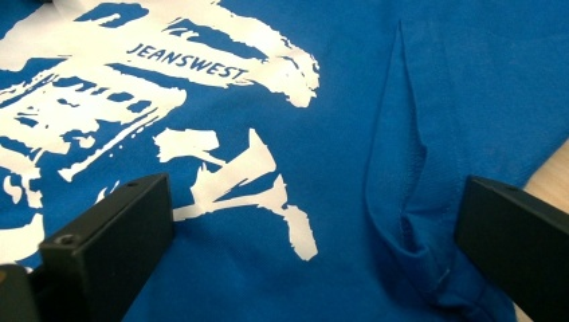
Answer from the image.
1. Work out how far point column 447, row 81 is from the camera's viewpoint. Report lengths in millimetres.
About 108 mm
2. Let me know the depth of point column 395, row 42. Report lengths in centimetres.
About 12.2 cm
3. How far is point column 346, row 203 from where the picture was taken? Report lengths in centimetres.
About 8.5 cm
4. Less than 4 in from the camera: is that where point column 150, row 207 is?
Yes
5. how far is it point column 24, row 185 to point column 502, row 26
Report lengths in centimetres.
About 19.9 cm
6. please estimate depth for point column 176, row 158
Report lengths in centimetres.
About 9.1 cm
